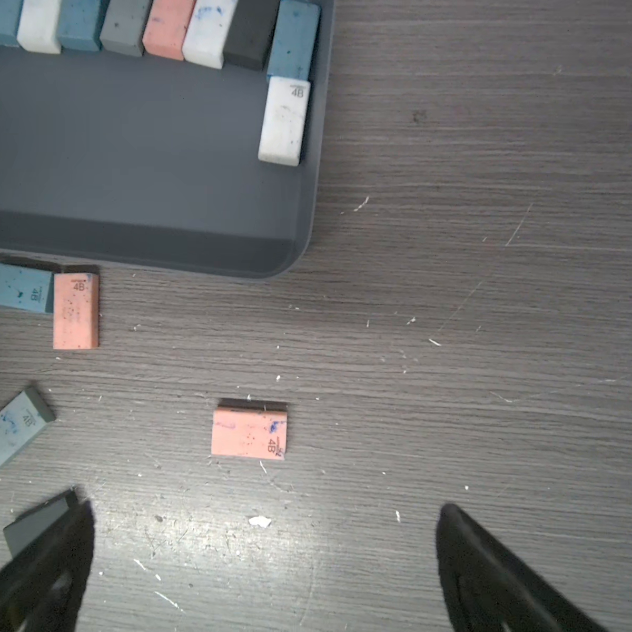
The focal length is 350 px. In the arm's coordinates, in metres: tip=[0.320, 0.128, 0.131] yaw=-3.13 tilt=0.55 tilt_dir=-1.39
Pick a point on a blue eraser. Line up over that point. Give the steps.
Blue eraser: pixel (12, 286)
Going straight down, the gripper lands at: (296, 424)
Offset right in the picture ≈ -0.177 m
Offset up in the picture ≈ 0.077 m
Picture right, in the arm's axes = (cos(yaw), sin(yaw)) = (cos(-3.13), sin(-3.13)) = (-1.000, -0.012)
Picture up, in the arm's axes = (-sin(yaw), cos(yaw)) = (0.012, -1.000)
Move = offset right × picture right + offset up × picture up = -0.177 × (-1.000, -0.012) + 0.077 × (0.012, -1.000) = (0.178, -0.075) m
New position = tip + move = (0.320, 0.128) + (0.178, -0.075) = (0.498, 0.053) m
Distance to move = √(0.178² + (-0.075)²) = 0.193 m
Lined up to begin with (within 0.02 m)? 0.193 ≥ 0.02, so no
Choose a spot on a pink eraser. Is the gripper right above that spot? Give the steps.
Pink eraser: pixel (76, 288)
Going straight down, the gripper lands at: (296, 424)
Offset right in the picture ≈ -0.135 m
Offset up in the picture ≈ 0.076 m
Picture right, in the arm's axes = (cos(yaw), sin(yaw)) = (cos(-3.13), sin(-3.13)) = (-1.000, -0.012)
Picture up, in the arm's axes = (-sin(yaw), cos(yaw)) = (0.012, -1.000)
Move = offset right × picture right + offset up × picture up = -0.135 × (-1.000, -0.012) + 0.076 × (0.012, -1.000) = (0.136, -0.074) m
New position = tip + move = (0.320, 0.128) + (0.136, -0.074) = (0.456, 0.054) m
Distance to move = √(0.136² + (-0.074)²) = 0.155 m
Lined up (within 0.02 m)? 0.155 ≥ 0.02, so no
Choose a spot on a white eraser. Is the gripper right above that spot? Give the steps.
White eraser: pixel (286, 106)
Going straight down, the gripper lands at: (296, 424)
Offset right in the picture ≈ -0.006 m
Offset up in the picture ≈ 0.176 m
Picture right, in the arm's axes = (cos(yaw), sin(yaw)) = (cos(-3.13), sin(-3.13)) = (-1.000, -0.012)
Picture up, in the arm's axes = (-sin(yaw), cos(yaw)) = (0.012, -1.000)
Move = offset right × picture right + offset up × picture up = -0.006 × (-1.000, -0.012) + 0.176 × (0.012, -1.000) = (0.008, -0.176) m
New position = tip + move = (0.320, 0.128) + (0.008, -0.176) = (0.328, -0.048) m
Distance to move = √(0.008² + (-0.176)²) = 0.176 m
Lined up (within 0.02 m)? 0.176 ≥ 0.02, so no
